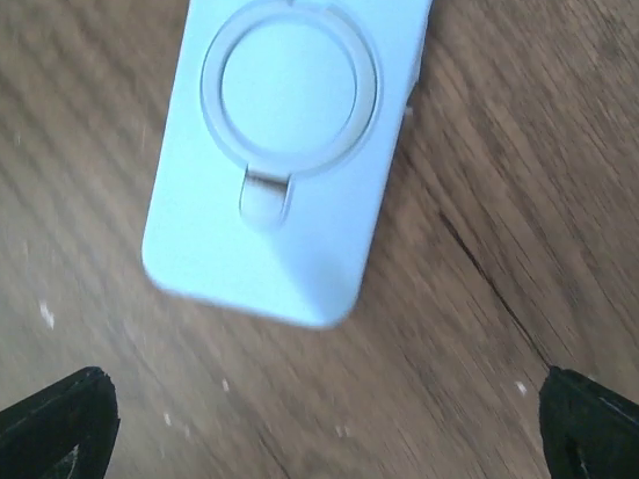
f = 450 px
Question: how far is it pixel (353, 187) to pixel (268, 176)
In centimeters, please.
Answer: About 2.8 centimeters.

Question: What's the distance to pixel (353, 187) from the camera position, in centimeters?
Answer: About 14.6 centimeters.

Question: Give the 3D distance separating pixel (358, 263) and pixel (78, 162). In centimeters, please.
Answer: About 10.9 centimeters.

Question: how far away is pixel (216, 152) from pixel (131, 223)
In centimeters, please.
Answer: About 4.5 centimeters.

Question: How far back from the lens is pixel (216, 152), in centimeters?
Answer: About 14.8 centimeters.

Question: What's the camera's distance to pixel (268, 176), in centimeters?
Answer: About 14.8 centimeters.

